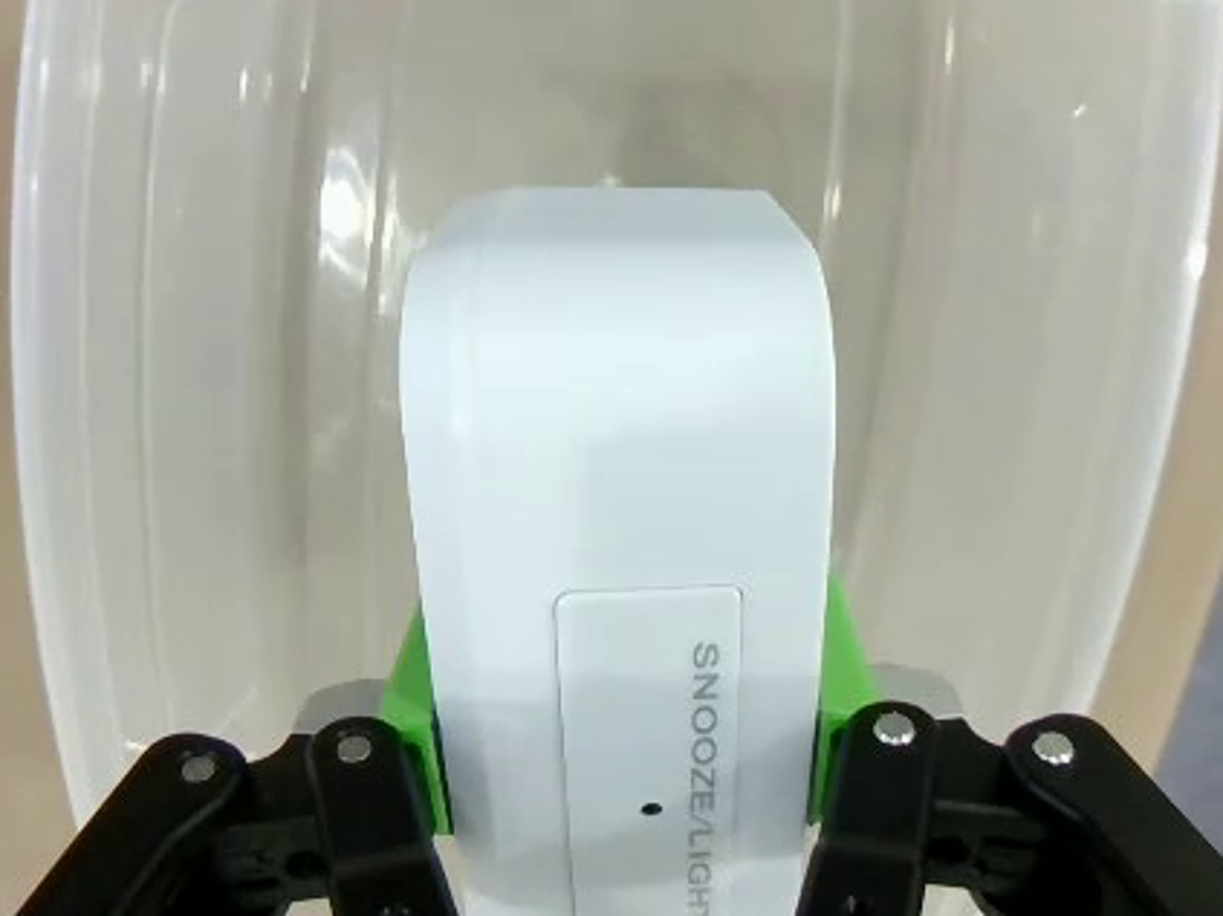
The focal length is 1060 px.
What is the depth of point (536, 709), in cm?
11.9
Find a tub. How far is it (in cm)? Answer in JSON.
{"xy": [99, 180], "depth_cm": 18.2}
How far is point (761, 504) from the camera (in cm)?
11.4
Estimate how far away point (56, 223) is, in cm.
17.3
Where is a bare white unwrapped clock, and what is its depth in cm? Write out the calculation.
Position in the image: (617, 484)
Edge pixels: (417, 572), (828, 572)
Size in the image = 828 − 417 = 411 px
Actual size ≈ 4.7 cm
Distance from the camera = focal length × actual size ÷ size in the image = 1060 × 4.7 ÷ 411 = 12.1 cm
